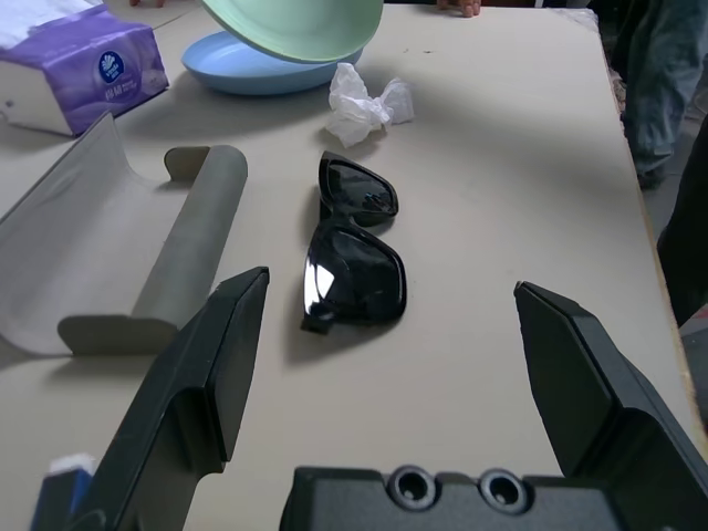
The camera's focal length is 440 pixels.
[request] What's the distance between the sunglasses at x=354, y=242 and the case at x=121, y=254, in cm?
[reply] 14.2 cm
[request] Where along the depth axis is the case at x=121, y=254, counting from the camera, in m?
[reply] 0.260 m
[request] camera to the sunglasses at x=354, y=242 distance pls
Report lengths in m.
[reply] 0.236 m
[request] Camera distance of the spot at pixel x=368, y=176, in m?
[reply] 0.294 m
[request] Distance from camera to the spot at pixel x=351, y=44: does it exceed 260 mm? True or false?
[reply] True
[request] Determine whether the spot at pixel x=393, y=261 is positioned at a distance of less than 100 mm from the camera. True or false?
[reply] False
